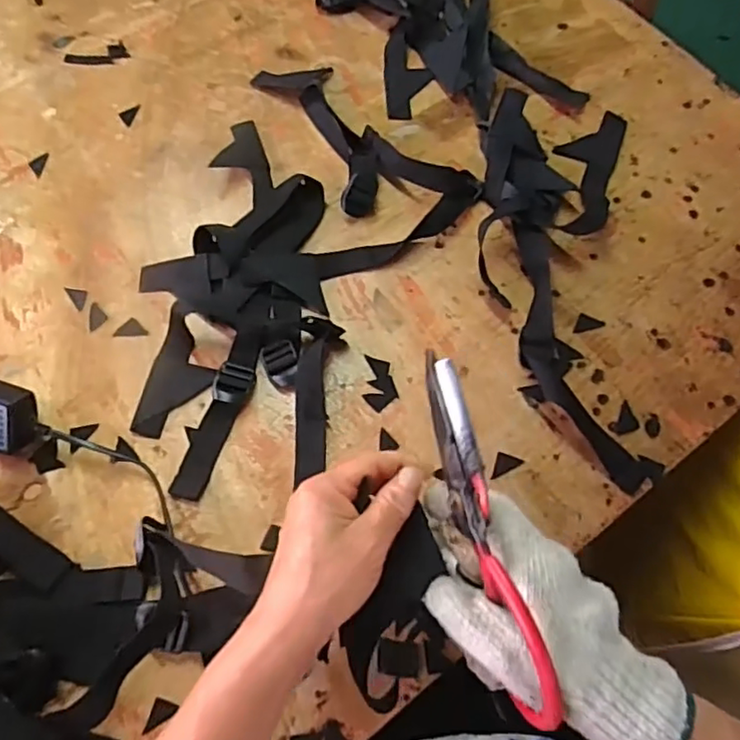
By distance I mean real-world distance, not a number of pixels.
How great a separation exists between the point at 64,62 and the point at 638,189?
0.614 metres

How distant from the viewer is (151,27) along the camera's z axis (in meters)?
0.676

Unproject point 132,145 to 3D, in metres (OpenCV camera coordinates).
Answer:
(-0.240, -0.227, 0.614)

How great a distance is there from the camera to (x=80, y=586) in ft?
1.478

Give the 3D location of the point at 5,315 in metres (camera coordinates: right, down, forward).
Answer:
(-0.323, -0.049, 0.541)

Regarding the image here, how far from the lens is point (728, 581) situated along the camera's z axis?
0.542 metres

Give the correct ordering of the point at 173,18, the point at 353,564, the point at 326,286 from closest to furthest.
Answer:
1. the point at 353,564
2. the point at 326,286
3. the point at 173,18

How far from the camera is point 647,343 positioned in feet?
1.767

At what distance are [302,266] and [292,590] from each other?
31.9 cm

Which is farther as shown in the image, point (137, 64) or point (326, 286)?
point (137, 64)

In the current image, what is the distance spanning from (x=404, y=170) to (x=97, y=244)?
0.298 meters

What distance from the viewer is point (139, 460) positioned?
496mm

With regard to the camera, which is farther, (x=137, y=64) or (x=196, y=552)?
(x=137, y=64)

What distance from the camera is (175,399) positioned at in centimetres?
51.5

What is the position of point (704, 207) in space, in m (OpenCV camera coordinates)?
(0.316, -0.154, 0.584)

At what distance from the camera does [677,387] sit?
0.524 metres

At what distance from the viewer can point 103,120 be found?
62.4 centimetres

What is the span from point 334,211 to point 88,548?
1.172ft

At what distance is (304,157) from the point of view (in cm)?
61.4

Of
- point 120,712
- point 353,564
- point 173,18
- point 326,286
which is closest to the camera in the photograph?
point 353,564

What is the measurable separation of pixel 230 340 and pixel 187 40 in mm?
371

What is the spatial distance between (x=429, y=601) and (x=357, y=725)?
0.507 feet

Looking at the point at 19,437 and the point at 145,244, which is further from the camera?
the point at 145,244
